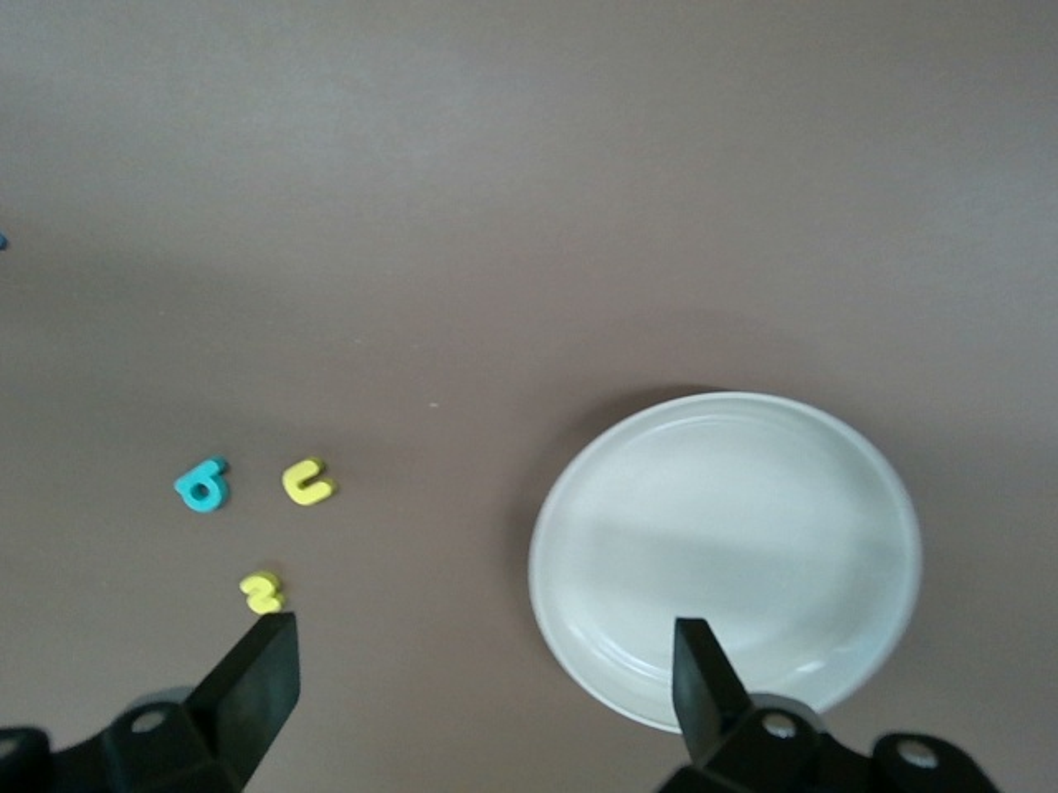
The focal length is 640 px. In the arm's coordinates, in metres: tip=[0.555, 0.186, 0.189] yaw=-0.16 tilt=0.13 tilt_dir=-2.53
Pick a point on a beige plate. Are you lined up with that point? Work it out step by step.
Beige plate: pixel (724, 554)
Spot straight below the gripper: (541, 437)
Error right in the picture ~ 0.101 m
Error up in the picture ~ -0.066 m
Picture right, in the arm's axes = (cos(yaw), sin(yaw)) = (cos(-0.16), sin(-0.16)) = (0.987, -0.159)
Picture up, in the arm's axes = (-sin(yaw), cos(yaw)) = (0.159, 0.987)
Move = error right * picture right + error up * picture up = 0.101 * (0.987, -0.159) + (-0.066) * (0.159, 0.987) = (0.089, -0.081) m
Goal = tip + move = (0.555, 0.186) + (0.089, -0.081) = (0.644, 0.105) m
Distance to move = sqrt(0.089**2 + (-0.081)**2) = 0.120 m
Lined up (within 0.02 m)? 0.120 >= 0.02, so no
